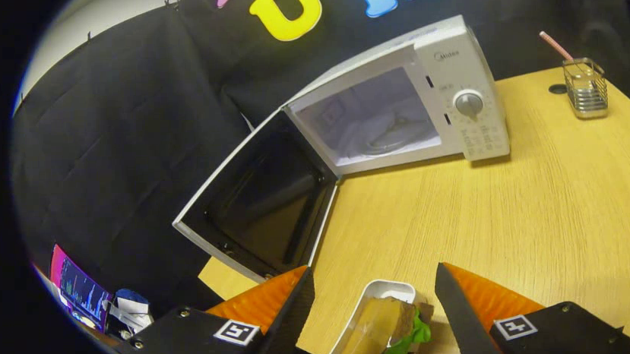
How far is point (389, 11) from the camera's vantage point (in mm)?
579

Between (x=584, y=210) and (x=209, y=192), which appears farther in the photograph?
(x=209, y=192)

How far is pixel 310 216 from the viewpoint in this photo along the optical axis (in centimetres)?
47.0

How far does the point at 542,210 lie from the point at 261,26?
1.088 metres

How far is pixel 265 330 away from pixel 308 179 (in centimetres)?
42.5

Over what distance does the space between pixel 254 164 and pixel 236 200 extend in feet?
0.258

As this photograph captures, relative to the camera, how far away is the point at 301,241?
0.428 m

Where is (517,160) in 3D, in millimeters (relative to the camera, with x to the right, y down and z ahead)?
(311, -29, 292)

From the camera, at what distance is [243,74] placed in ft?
3.350

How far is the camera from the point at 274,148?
0.445 metres

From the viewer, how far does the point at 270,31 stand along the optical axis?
2.685 feet

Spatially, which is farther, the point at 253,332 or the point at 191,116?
the point at 191,116

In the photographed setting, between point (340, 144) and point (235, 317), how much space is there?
0.499 m

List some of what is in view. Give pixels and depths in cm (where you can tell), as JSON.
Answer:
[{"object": "food", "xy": [378, 337]}, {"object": "small white tray", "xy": [388, 285], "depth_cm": 25.6}, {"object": "white microwave", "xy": [470, 94], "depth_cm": 26.4}, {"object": "lit screen", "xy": [80, 292]}, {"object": "wire holder", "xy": [586, 88]}, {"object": "round wooden table", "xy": [549, 208], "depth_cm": 20.1}]

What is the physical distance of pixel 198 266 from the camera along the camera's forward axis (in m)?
0.978

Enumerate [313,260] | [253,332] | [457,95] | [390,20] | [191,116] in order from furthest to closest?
[191,116], [390,20], [313,260], [457,95], [253,332]

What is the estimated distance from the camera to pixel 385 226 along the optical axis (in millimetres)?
380

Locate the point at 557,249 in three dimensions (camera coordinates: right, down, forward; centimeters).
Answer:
(25.3, 9.7, 16.1)
